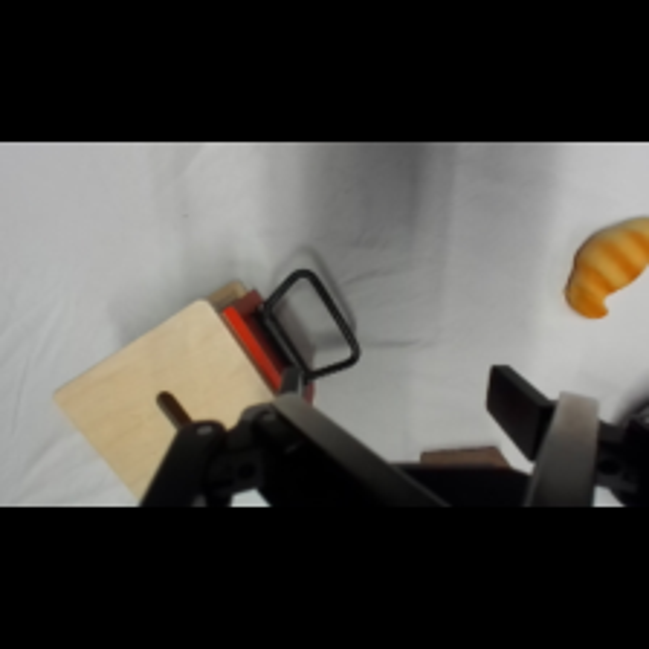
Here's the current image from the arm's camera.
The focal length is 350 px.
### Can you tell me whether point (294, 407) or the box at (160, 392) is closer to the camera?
Of the box at (160, 392) and point (294, 407), the one nearer the lens is point (294, 407).

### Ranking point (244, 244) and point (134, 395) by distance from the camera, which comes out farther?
Between point (244, 244) and point (134, 395), the greater distance from the camera belongs to point (244, 244).

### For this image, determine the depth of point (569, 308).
The z-distance from the camera to point (569, 308) is 14.5 in.

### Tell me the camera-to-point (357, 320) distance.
In this image, the depth of point (357, 320) is roughly 14.9 in.

